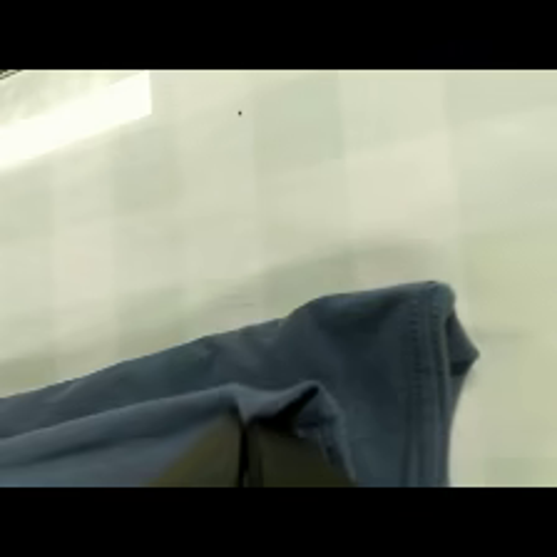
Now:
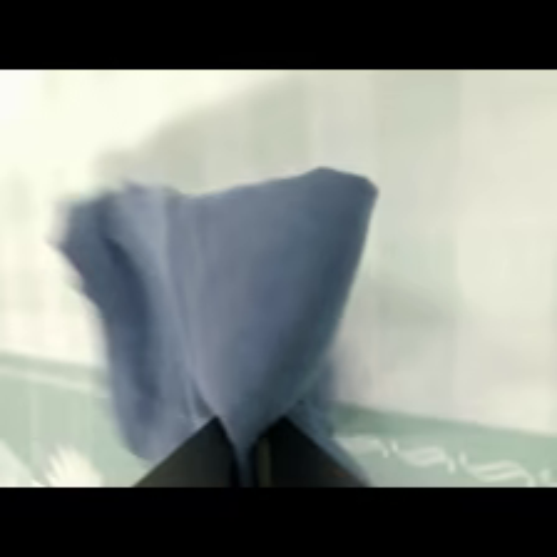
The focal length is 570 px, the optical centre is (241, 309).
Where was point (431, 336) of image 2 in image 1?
out of view
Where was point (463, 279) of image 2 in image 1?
out of view
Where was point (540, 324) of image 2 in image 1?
out of view
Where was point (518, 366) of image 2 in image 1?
out of view
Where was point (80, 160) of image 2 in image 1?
out of view
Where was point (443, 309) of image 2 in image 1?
out of view
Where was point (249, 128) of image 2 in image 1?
out of view
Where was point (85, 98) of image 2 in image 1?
out of view
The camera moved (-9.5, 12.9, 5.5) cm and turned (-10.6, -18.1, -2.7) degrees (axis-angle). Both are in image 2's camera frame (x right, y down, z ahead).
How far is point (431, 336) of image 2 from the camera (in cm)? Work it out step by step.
Same point in image 1: out of view, so can't triangulate
Depth by eye ≈ 26.5 cm
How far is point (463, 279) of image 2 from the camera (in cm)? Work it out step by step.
Same point in image 1: out of view, so can't triangulate
Depth by eye ≈ 24.9 cm
